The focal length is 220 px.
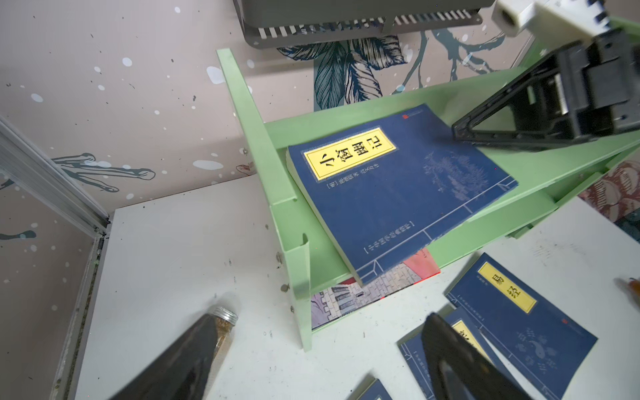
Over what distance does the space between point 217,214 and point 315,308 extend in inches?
13.68

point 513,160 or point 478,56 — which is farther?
point 478,56

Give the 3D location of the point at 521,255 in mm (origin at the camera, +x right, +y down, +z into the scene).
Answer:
(436, 123, 484)

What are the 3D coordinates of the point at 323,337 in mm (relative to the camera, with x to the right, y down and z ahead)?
(9, 226, 382)

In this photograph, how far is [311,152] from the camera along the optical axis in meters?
0.218

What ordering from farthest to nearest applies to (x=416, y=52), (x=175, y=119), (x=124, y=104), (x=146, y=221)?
1. (x=416, y=52)
2. (x=146, y=221)
3. (x=175, y=119)
4. (x=124, y=104)

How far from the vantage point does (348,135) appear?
23.5 cm

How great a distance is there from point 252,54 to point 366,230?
416 millimetres

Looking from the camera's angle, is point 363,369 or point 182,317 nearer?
point 363,369

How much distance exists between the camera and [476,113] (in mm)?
205

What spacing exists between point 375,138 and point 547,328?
45.3cm

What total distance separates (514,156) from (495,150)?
0.064ft

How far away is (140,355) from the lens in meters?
0.360

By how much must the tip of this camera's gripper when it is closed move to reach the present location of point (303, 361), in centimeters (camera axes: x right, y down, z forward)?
(-2.4, 19.9, 26.7)

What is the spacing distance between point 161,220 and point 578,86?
2.153 feet

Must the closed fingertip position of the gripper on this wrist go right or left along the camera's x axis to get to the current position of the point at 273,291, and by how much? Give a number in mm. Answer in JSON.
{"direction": "left", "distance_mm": 85}

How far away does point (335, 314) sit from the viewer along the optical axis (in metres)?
0.283

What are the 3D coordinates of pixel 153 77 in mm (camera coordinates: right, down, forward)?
(-293, -195, 400)

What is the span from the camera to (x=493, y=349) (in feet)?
1.243

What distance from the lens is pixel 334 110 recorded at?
297mm

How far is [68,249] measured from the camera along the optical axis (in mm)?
460

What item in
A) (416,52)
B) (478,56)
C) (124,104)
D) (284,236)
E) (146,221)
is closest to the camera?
(284,236)

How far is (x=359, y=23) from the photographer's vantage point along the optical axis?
0.310 m

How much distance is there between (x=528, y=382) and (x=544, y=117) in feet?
1.333

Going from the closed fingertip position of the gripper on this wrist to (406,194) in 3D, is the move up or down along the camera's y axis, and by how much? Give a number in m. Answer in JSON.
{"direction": "up", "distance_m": 0.051}

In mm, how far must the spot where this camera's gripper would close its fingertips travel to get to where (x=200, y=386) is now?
47

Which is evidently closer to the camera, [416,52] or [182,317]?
[182,317]
